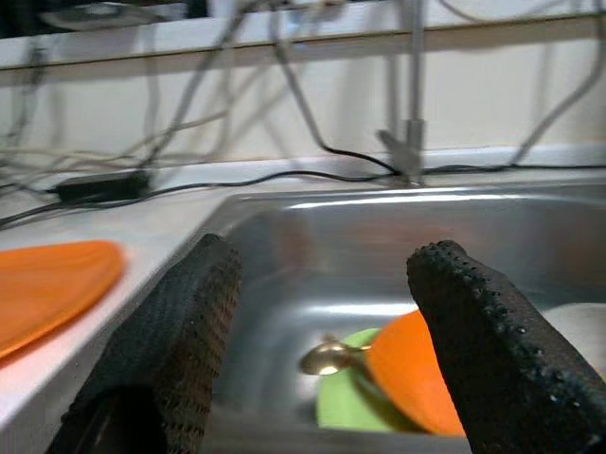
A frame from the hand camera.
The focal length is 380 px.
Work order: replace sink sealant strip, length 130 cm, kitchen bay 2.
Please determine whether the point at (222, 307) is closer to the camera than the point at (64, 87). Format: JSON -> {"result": true}
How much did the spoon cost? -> I can't tell what the spoon cost from a photo.
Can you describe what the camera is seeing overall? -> Two dark, textured gripper fingers reach toward a metal sink holding a spoon and some orange and green dishes. Another orange dish sits on the pale counter to the left. Several cables run along the counter and wall behind the sink.
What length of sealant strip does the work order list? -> The work order lists a length of 130 cm.
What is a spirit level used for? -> A spirit level is used to check whether a surface is level or upright.
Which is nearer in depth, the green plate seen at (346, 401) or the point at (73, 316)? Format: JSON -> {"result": "point at (73, 316)"}
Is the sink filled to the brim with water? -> No, the sink isn't filled with water.
